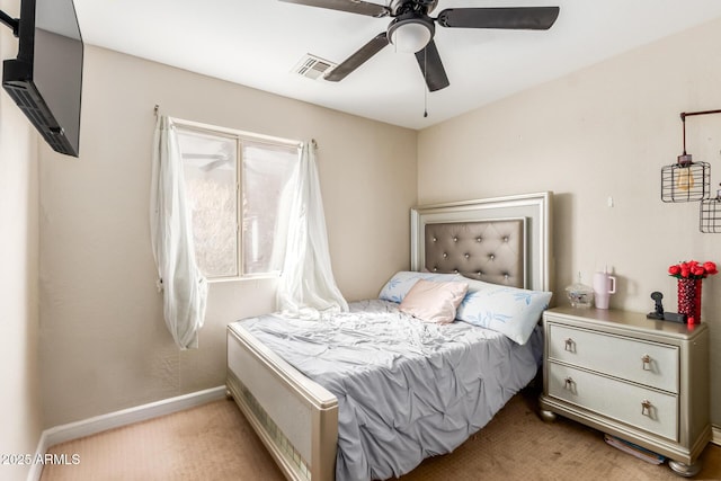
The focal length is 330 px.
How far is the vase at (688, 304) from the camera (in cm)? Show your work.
Edge pixels: (689, 277), (689, 325)
Actual size ≈ 25.2 cm
Apparent size = 325 - 277 = 48 px
Depth = focal length × actual size / apparent size = 330 × 25.2 / 48 = 173.2 cm
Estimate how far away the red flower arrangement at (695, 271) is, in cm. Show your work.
Edge pixels: (667, 269), (718, 270)
Actual size ≈ 26.6 cm
Apparent size = √((718 - 667)² + (270 - 269)²) = 51 px
Depth = focal length × actual size / apparent size = 330 × 26.6 / 51 = 172.1 cm
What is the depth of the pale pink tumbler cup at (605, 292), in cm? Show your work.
Edge pixels: (605, 271), (605, 309)
Actual size ≈ 24.0 cm
Apparent size = 309 - 271 = 38 px
Depth = focal length × actual size / apparent size = 330 × 24.0 / 38 = 208.4 cm
